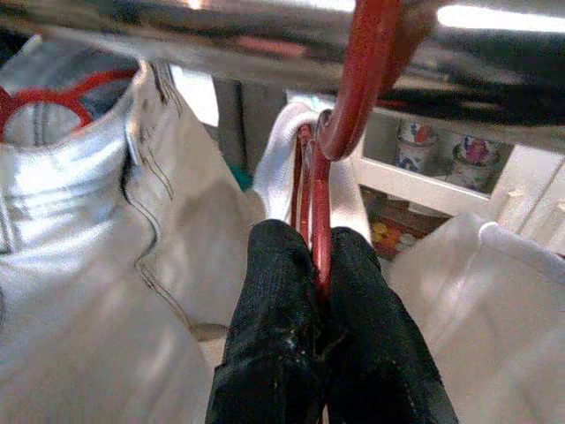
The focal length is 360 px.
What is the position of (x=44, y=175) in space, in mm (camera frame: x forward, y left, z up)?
(158, 106, 13)

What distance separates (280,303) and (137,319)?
23.5 centimetres

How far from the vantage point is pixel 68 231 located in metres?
0.172

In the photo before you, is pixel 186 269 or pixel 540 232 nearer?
pixel 186 269

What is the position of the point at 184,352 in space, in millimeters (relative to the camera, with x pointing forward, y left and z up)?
(309, 86, -128)

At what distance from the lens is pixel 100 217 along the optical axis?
0.188m

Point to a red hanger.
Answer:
[354,87]

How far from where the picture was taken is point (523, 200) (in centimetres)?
51.9

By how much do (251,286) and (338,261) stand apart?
20 millimetres

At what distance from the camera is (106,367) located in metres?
0.240

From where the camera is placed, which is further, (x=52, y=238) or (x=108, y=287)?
(x=108, y=287)

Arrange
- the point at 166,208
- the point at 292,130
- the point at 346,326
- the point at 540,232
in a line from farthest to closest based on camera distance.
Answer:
the point at 540,232, the point at 166,208, the point at 292,130, the point at 346,326

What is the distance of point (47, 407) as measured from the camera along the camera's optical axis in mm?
200

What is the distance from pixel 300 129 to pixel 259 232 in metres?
0.077

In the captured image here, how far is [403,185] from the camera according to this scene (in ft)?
2.122

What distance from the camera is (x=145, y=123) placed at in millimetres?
200

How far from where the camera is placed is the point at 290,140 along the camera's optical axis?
148mm

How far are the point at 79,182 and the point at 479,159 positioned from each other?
1.990 ft
